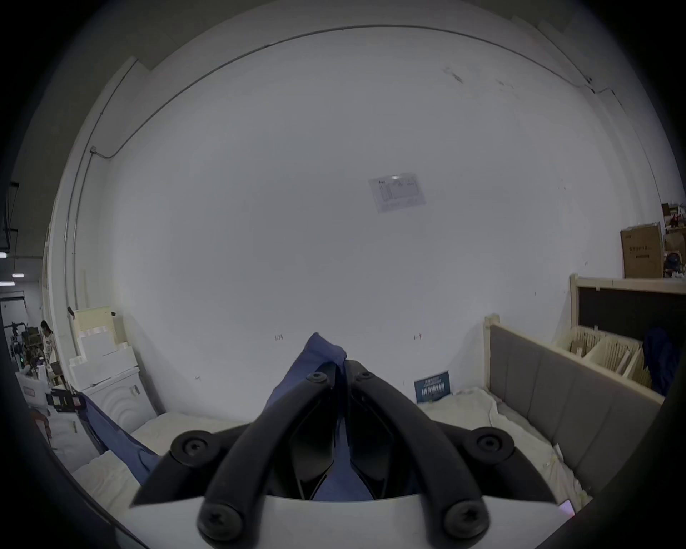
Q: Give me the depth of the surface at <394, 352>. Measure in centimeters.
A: 83
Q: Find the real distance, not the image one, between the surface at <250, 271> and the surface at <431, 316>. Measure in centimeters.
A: 84
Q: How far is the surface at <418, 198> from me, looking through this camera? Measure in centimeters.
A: 82
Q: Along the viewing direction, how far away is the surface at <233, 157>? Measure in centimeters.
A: 88
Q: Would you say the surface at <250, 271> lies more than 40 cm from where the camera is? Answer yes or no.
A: Yes
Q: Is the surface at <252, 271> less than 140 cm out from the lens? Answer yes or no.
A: Yes
